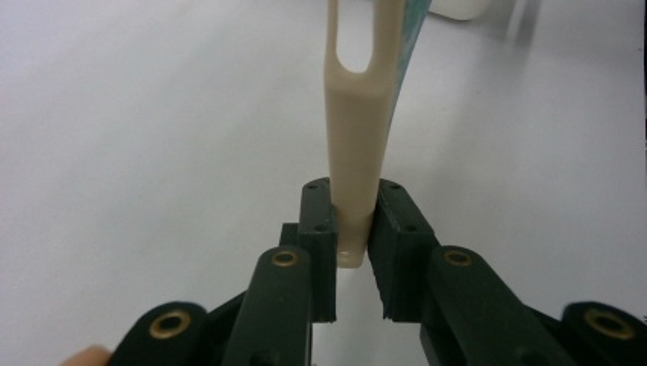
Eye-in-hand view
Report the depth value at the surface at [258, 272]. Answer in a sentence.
The camera is separated from the surface at [258, 272] by 6.8 centimeters.
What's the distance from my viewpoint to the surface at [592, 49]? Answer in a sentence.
The range from the camera to the surface at [592, 49] is 23.6 centimeters.
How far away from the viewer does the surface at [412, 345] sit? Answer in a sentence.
The surface at [412, 345] is at a depth of 13.4 centimeters.
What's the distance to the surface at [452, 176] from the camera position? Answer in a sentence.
The surface at [452, 176] lies at roughly 17.6 centimeters from the camera.
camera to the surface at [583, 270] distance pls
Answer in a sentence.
The surface at [583, 270] is at a depth of 15.2 centimeters.
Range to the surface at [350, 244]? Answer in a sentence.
The camera is separated from the surface at [350, 244] by 9.8 centimeters.
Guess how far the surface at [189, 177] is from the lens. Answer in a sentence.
The surface at [189, 177] is at a depth of 16.8 centimeters.
